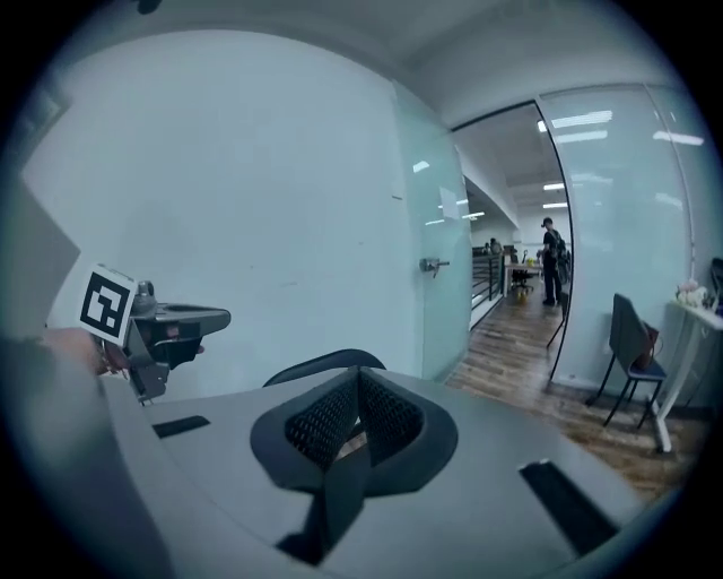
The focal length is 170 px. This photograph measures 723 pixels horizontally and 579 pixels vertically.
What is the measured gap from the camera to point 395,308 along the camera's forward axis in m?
0.983

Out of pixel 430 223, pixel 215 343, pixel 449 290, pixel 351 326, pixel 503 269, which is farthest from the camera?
pixel 503 269

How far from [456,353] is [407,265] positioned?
1.000 m

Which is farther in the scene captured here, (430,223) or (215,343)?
(430,223)

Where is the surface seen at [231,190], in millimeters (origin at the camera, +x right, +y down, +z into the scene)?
(-462, -341, 469)

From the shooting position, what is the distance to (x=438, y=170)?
1052mm

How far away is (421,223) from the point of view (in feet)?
3.063

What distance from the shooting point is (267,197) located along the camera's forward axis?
1.794 ft

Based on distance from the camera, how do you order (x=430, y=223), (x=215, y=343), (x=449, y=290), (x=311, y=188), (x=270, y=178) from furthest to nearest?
(x=449, y=290), (x=430, y=223), (x=311, y=188), (x=270, y=178), (x=215, y=343)

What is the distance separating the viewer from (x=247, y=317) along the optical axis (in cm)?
54.5

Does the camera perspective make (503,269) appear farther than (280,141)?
Yes

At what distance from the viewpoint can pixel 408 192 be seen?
97.9 cm

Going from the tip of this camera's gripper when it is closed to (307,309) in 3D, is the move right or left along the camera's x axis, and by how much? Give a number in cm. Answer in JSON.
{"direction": "left", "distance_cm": 21.3}

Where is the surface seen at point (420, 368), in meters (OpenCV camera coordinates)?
(0.461, 0.633, 1.214)

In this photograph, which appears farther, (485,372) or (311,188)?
(485,372)

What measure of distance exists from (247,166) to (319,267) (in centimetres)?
48.8

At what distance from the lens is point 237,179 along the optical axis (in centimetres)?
47.6

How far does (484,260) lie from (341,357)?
383.2 cm

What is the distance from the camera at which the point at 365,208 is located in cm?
80.5

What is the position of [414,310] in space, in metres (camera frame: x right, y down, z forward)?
(0.345, 0.156, 1.086)

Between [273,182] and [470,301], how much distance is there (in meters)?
1.722

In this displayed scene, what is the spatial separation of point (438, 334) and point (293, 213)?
1.109 metres

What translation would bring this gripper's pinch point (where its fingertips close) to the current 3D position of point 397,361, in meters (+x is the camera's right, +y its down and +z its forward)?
(0.237, 0.428, 0.930)

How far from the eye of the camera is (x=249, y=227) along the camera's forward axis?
0.525 metres

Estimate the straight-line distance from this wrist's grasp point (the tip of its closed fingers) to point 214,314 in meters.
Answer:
0.196

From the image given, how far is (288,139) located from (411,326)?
121.2 cm

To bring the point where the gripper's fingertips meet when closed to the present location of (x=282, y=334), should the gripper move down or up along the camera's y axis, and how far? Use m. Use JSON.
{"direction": "down", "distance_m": 0.133}
